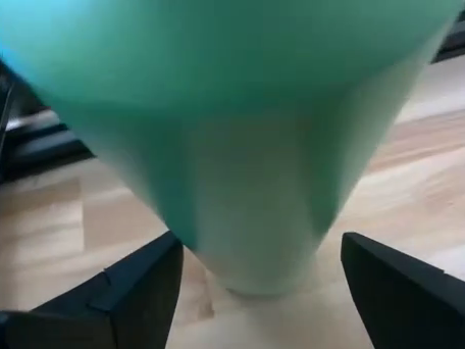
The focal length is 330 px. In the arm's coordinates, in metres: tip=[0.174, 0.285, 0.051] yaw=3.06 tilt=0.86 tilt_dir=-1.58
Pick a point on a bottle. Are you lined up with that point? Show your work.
Bottle: pixel (241, 133)
Where the gripper would land if lowered vertically: (263, 244)
Gap right in the image: about -0.004 m
Gap up in the image: about -0.013 m (as if seen from straight overhead; perspective puts the point's pixel above the landing spot)
Image right, in the arm's axes = (cos(yaw), sin(yaw)) = (cos(3.06), sin(3.06)) = (-0.997, 0.082)
Image up, in the arm's axes = (-sin(yaw), cos(yaw)) = (-0.082, -0.997)
Move = gap right * image right + gap up * image up = -0.004 * (-0.997, 0.082) + (-0.013) * (-0.082, -0.997) = (0.005, 0.013) m
Goal = tip + move = (0.174, 0.285) + (0.005, 0.013) = (0.179, 0.298) m
Length of the move = sqrt(0.005^2 + 0.013^2) = 0.014 m
Lined up (within 0.02 m)? 0.014 < 0.02, so yes
